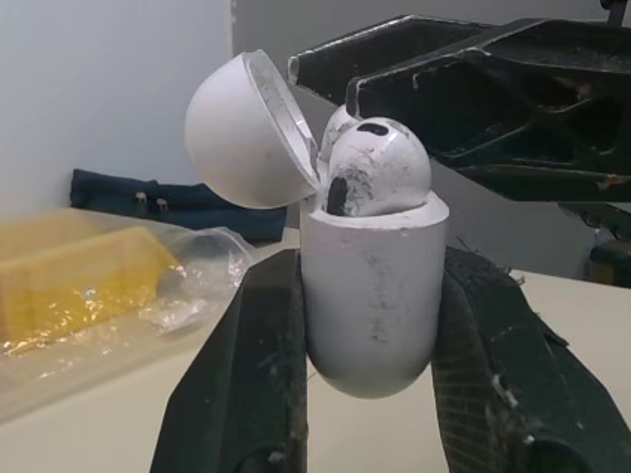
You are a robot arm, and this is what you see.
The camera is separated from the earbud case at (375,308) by 3 inches.
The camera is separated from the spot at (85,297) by 19 inches.
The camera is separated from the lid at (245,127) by 3 inches.
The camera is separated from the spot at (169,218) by 26 inches.
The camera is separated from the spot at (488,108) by 3 inches.
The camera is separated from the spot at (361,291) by 3 inches.
